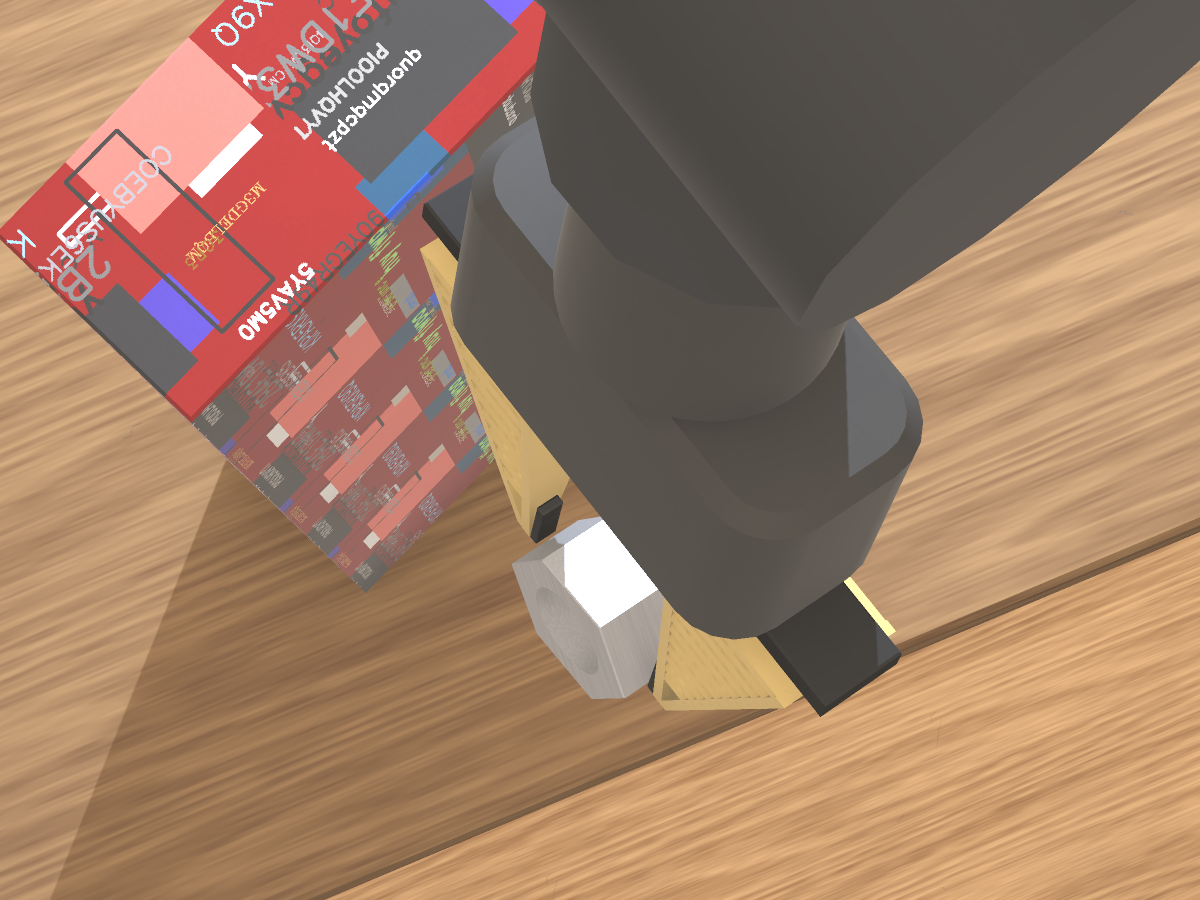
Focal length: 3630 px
Is the separation between pixel (175, 323) and the camera under 20 in? Return a boolean.

False

Compare the depth of the nut @ (593, 608) and pixel (79, 514). Which is farther?

Pixel (79, 514).

At what distance from the camera does pixel (76, 889) appear? [inches]

41.6 in.

Guess how far pixel (1183, 92) is from the lens. [inches]

42.4 in.

How far is pixel (199, 15) from where the picture was taken? [inches]

43.1 in.

